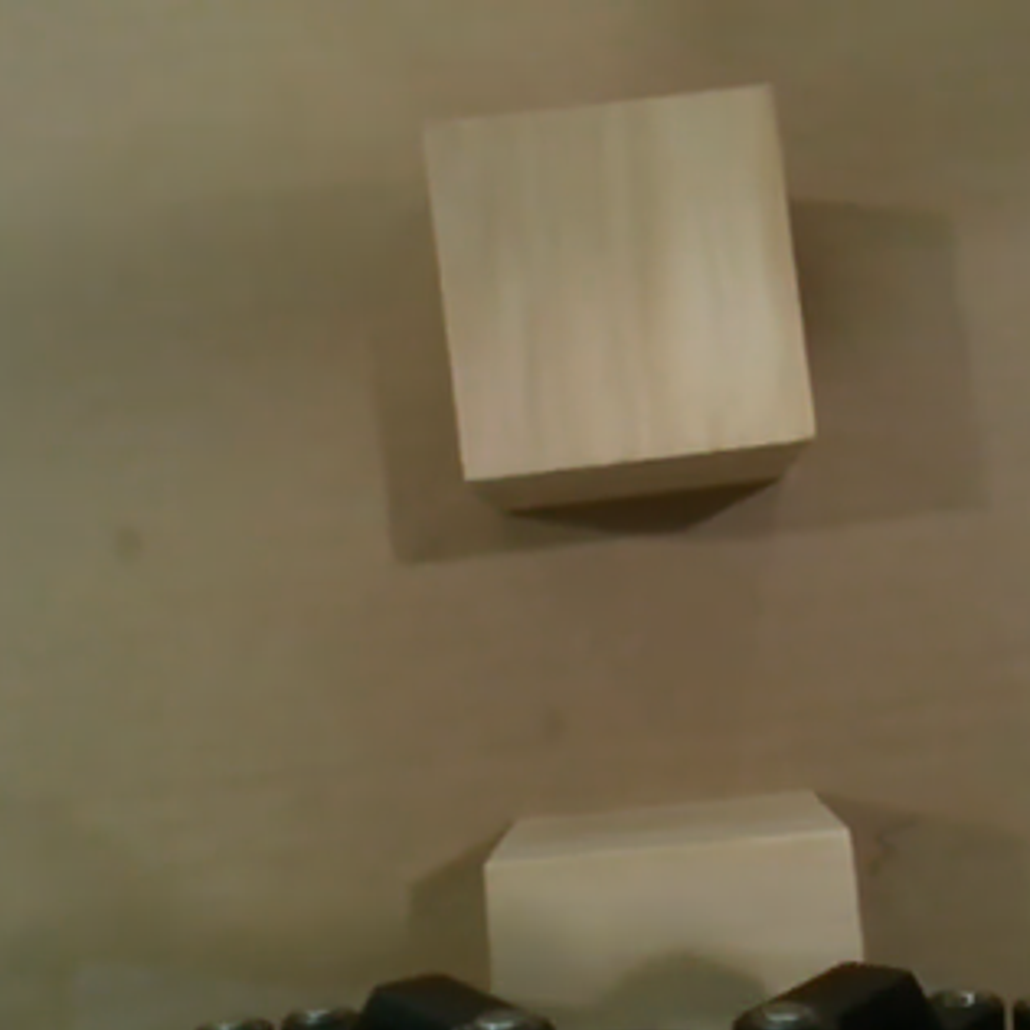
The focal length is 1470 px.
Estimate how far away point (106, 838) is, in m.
0.30
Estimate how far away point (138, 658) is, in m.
0.30
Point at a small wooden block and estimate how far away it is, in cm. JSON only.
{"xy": [613, 217], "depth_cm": 24.6}
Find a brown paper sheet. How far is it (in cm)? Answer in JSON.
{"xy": [220, 671], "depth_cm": 30.0}
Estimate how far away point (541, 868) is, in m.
0.24
